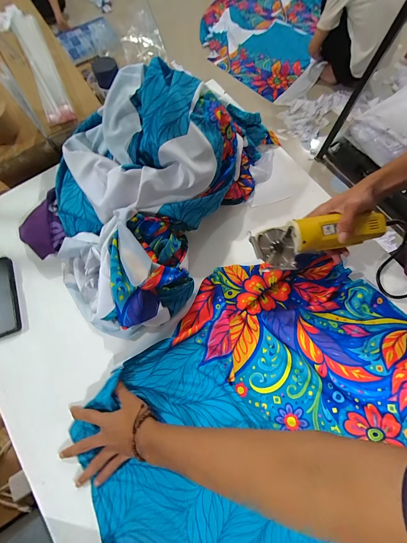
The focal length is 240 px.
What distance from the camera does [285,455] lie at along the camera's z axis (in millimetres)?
239

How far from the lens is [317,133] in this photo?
5.070ft

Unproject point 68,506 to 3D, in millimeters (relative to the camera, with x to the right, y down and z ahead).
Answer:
(-222, 386, 399)

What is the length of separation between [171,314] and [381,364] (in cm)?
40.5

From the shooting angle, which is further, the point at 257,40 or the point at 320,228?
the point at 257,40

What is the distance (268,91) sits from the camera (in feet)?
5.490

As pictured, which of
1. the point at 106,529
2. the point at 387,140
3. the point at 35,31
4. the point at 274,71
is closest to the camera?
the point at 106,529

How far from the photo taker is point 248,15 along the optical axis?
70.23 inches

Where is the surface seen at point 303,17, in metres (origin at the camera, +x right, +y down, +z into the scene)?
(0.724, -1.829, 1.749)

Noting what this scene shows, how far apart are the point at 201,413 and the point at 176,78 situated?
22.86 inches

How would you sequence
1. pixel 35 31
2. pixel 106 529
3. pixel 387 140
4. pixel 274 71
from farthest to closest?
pixel 274 71
pixel 387 140
pixel 35 31
pixel 106 529

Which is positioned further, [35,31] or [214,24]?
[214,24]

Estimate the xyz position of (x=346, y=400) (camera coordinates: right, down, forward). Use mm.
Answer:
(255, 229, 432)

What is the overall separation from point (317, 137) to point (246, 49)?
0.858 metres

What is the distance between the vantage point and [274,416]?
0.434 meters

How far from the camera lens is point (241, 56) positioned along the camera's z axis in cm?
173.6

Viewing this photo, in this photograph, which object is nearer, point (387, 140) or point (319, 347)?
point (319, 347)

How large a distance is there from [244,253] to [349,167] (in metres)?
1.421

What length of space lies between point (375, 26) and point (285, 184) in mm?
1609

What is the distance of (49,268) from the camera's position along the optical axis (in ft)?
1.745

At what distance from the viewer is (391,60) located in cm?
164.9

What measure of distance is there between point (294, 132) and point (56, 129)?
148.4cm

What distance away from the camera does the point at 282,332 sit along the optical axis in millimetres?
473
